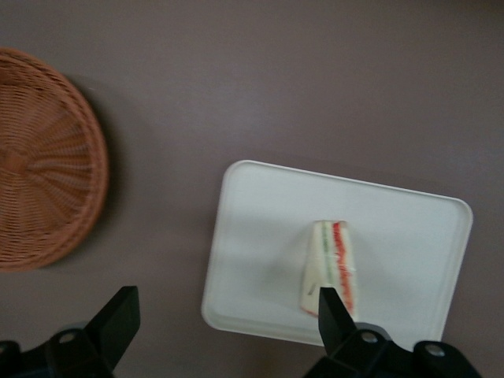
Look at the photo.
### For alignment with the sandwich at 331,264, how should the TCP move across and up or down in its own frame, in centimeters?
Move the gripper 12.3 cm to the right and 9.3 cm down.

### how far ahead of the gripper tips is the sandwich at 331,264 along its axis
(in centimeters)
About 25.9 cm, forward only.

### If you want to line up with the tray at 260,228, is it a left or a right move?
I'm going with right.

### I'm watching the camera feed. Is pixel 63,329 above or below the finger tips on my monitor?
Pixel 63,329 appears below the finger tips in the picture.

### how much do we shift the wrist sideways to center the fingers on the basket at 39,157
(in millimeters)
About 292 mm to the left.

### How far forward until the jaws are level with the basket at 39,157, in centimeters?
It's 28.4 cm.

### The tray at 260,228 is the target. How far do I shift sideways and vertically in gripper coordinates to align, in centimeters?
Aligning the claw with the tray at 260,228 in the gripper's own frame takes 2.3 cm to the right and 5.1 cm down.

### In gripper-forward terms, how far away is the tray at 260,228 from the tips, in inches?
11.6 in ahead.

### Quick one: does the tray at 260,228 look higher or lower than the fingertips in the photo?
In the photo, the tray at 260,228 appears higher than the fingertips.

